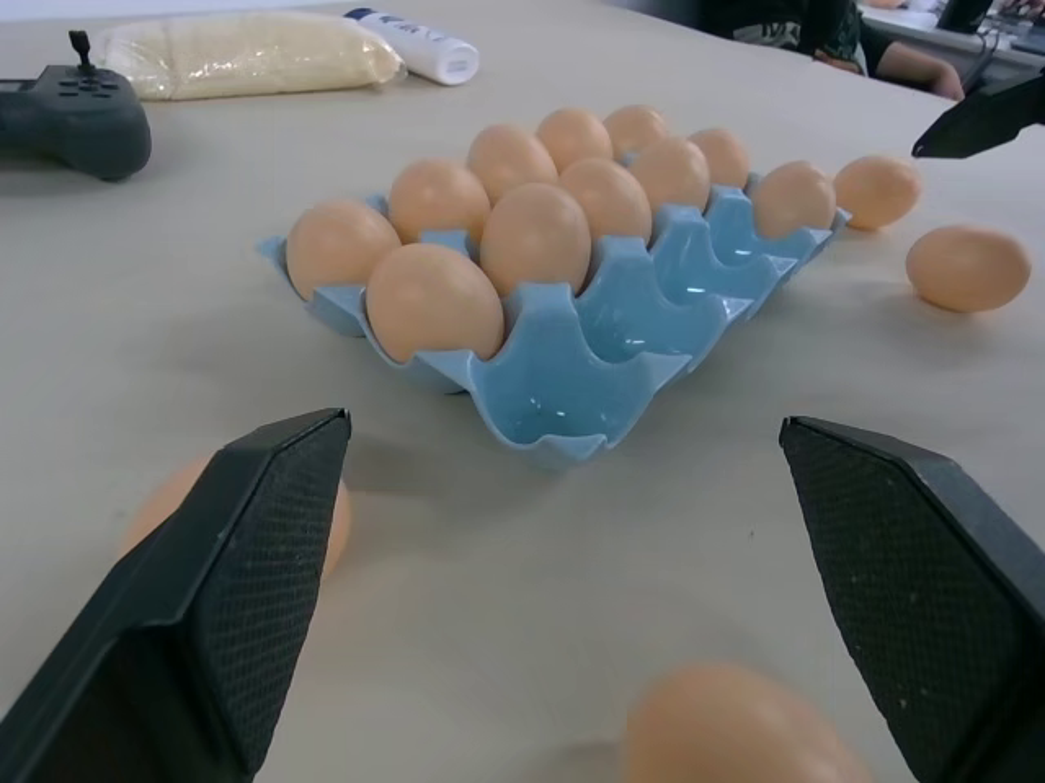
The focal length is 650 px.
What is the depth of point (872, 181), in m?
0.336
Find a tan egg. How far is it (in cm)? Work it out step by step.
Location: (964, 268)
Edges: (969, 225), (969, 312)
Apparent span = 312 - 225 = 87 px
Real span ≈ 3.8 cm
Depth = focal length · real span / apparent span = 650 · 3.8 / 87 = 28.4 cm
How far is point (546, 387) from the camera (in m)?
0.199
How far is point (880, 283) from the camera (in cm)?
31.2
